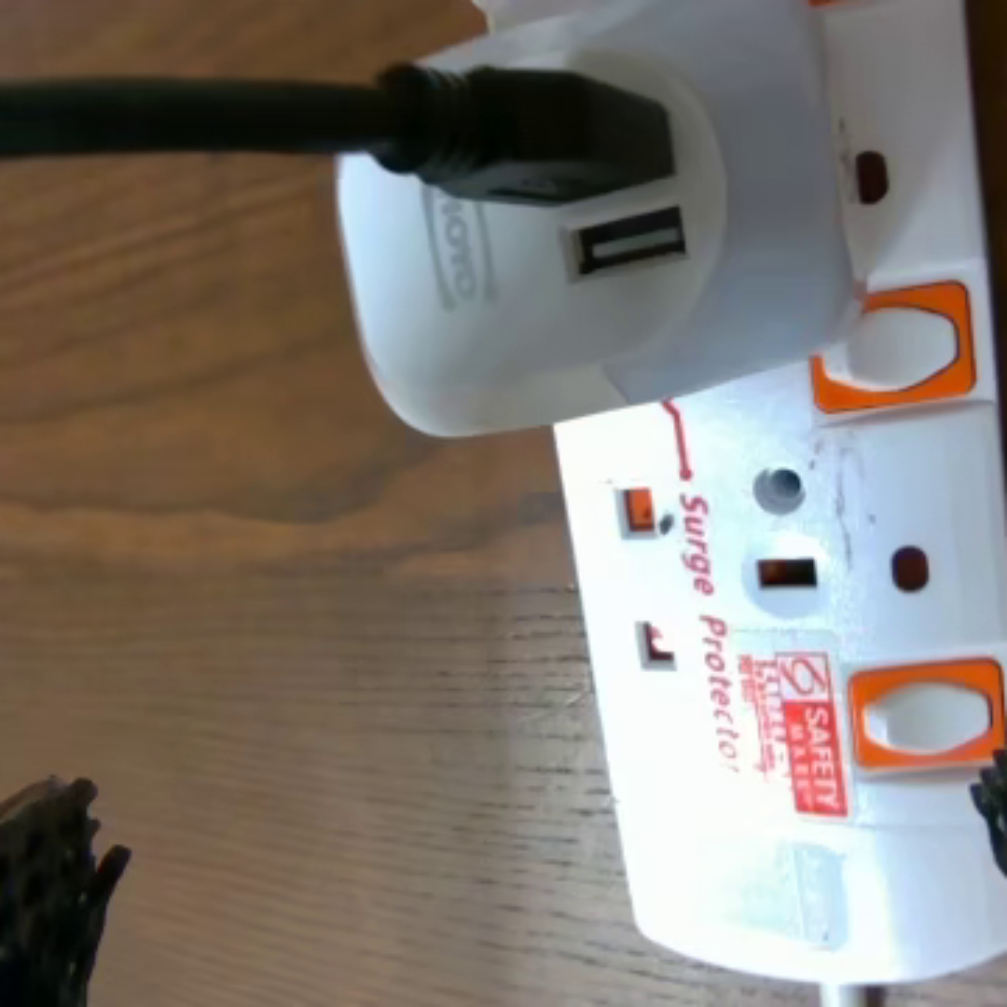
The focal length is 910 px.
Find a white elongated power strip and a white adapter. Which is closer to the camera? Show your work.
White elongated power strip: pixel (787, 502), depth ≈ 13.5 cm
White adapter: pixel (538, 311), depth ≈ 11.0 cm
Compare the depths: 11.0 < 13.5
Closer: white adapter
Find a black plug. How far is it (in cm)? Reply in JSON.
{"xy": [538, 138], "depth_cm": 7.8}
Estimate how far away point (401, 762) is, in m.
0.218
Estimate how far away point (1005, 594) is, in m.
0.129
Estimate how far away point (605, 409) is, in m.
0.117
